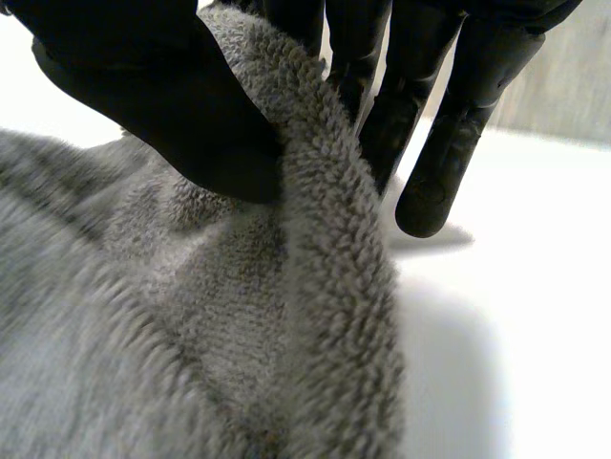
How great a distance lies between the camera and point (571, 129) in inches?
21.43

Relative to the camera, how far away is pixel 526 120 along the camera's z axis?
1.886ft

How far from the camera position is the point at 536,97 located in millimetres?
558

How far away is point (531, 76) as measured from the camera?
21.79 inches

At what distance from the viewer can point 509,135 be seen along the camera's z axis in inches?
22.30

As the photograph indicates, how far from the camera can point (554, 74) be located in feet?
1.758

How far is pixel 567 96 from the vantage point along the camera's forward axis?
0.534m
